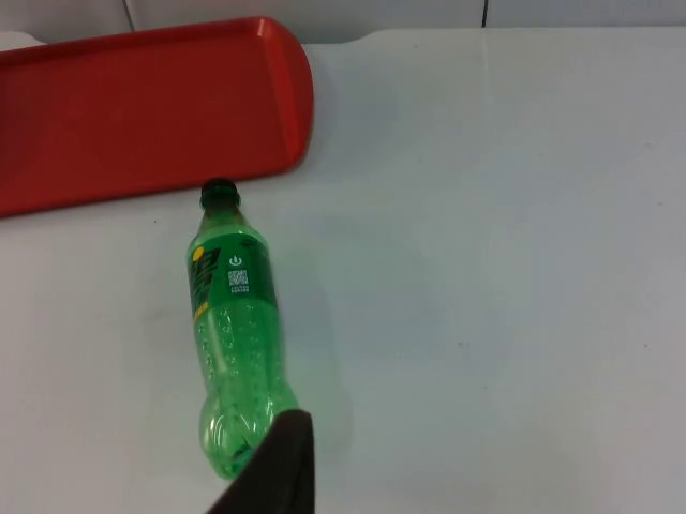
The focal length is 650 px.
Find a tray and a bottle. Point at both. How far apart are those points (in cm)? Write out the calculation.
Tray: pixel (151, 111), depth ≈ 64.6 cm
Bottle: pixel (229, 272), depth ≈ 43.4 cm
Difference in the image plane ≈ 19.5 cm
Depth difference = 64.6 - 43.4 = 21.2 cm
Straight-line distance = √(difference in the image plane² + depth difference²) = √(19.5² + 21.2²) = 28.8 cm
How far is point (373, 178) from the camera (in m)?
0.576
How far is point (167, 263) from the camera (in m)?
0.524
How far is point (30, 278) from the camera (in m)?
0.522
